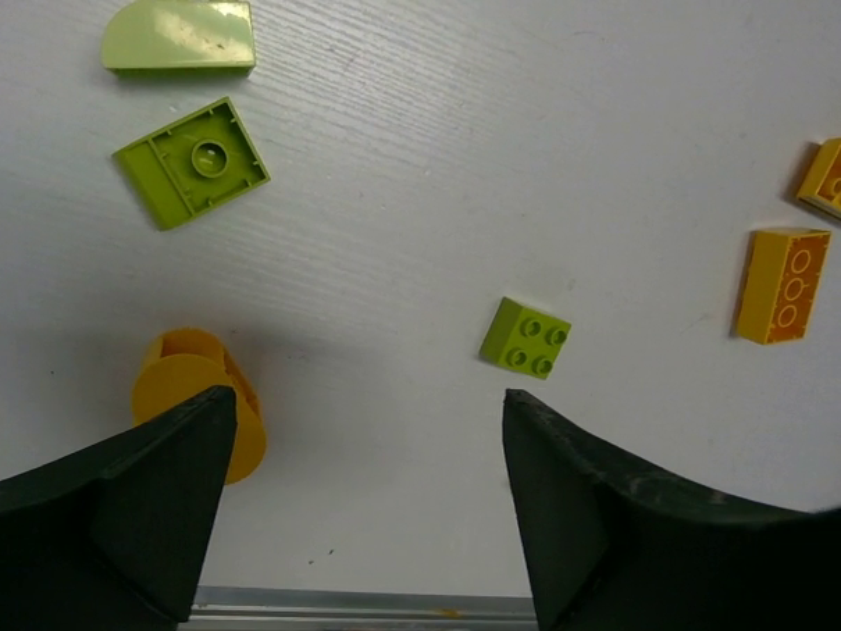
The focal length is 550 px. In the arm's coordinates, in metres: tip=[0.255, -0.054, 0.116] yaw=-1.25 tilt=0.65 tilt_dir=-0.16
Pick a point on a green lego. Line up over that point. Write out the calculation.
Green lego: at (193, 166)
Where the gripper would land: (296, 307)
Error right in the image ≈ -0.038 m
Error up in the image ≈ 0.061 m
Image right, in the arm's axes = (cos(yaw), sin(yaw)) = (cos(-1.25), sin(-1.25)) = (0.315, -0.949)
Image up, in the arm's axes = (-sin(yaw), cos(yaw)) = (0.949, 0.315)
Move = error right × image right + error up × image up = -0.038 × (0.315, -0.949) + 0.061 × (0.949, 0.315) = (0.046, 0.055) m
Goal = tip + move = (0.255, -0.054) + (0.046, 0.055) = (0.301, 0.001) m
Length of the move = √(0.046² + 0.055²) = 0.072 m
Lined up already (within 0.02 m)? 0.072 ≥ 0.02, so no
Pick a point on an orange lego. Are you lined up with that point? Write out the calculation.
Orange lego: at (787, 260)
Where the gripper would land: (296, 307)
Error right in the image ≈ 0.267 m
Error up in the image ≈ 0.011 m
Image right, in the arm's axes = (cos(yaw), sin(yaw)) = (cos(-1.25), sin(-1.25)) = (0.315, -0.949)
Image up, in the arm's axes = (-sin(yaw), cos(yaw)) = (0.949, 0.315)
Move = error right × image right + error up × image up = 0.267 × (0.315, -0.949) + 0.011 × (0.949, 0.315) = (0.095, -0.250) m
Goal = tip + move = (0.255, -0.054) + (0.095, -0.250) = (0.350, -0.304) m
Length of the move = √(0.095² + (-0.250)²) = 0.267 m
Lined up (within 0.02 m)? 0.267 ≥ 0.02, so no
